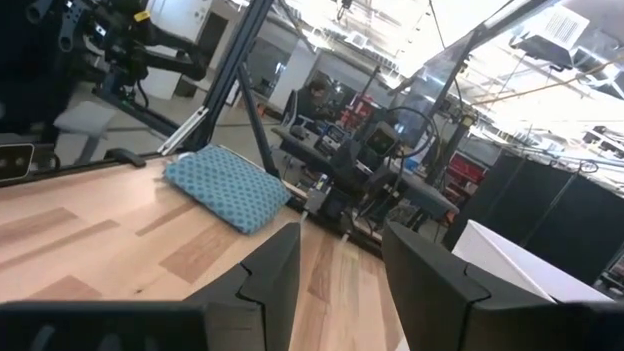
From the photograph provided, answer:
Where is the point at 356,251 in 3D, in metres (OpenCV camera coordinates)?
(0.101, 0.172, 0.732)

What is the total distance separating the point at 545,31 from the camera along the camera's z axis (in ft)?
10.474

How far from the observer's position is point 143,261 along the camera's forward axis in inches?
14.41

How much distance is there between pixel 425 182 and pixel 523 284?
57.11 inches

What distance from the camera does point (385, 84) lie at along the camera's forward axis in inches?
187.00

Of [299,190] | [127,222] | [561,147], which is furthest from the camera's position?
[561,147]

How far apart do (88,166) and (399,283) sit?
0.537 m

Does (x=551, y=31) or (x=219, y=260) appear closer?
(x=219, y=260)

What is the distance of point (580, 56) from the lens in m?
3.468

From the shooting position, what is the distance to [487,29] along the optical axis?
3.419 m

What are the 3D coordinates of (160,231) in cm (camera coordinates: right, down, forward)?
(-20.4, 7.5, 43.3)

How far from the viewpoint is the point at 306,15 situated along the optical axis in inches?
195.24

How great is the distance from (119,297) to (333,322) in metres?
0.270

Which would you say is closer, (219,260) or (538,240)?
(219,260)

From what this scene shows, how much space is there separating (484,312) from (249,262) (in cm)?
4.8

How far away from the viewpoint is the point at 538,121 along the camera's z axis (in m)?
4.573

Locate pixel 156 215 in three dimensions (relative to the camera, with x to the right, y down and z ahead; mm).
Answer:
(-224, 58, 463)

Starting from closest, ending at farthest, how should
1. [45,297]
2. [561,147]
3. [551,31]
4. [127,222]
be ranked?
[45,297] → [127,222] → [551,31] → [561,147]

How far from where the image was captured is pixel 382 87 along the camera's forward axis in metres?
4.751

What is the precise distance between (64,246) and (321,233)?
48.0cm

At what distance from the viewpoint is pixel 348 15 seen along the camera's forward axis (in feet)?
15.897

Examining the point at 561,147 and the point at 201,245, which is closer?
the point at 201,245

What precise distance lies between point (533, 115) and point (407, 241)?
551.3 cm
